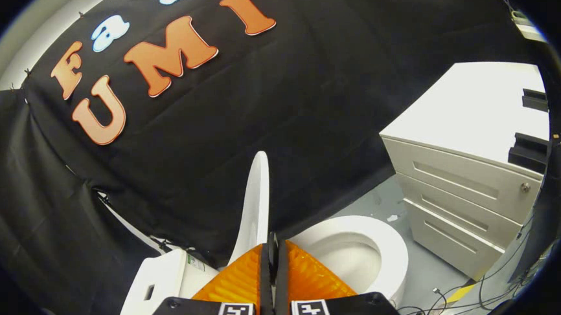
Seen from the camera, which is farther off, the black cloth wall at (306, 88) or the grey floor at (429, 272)?
A) the black cloth wall B) the grey floor
A) the black cloth wall
how far away is the surface at (374, 107) from the camera in this shot
A) 114.8 centimetres B) 55.2 centimetres
A) 114.8 centimetres
Straight-line distance, the black cloth wall at (306, 88) to the grey floor at (429, 272)?
A) 114.8 centimetres B) 203.5 centimetres
A) 114.8 centimetres
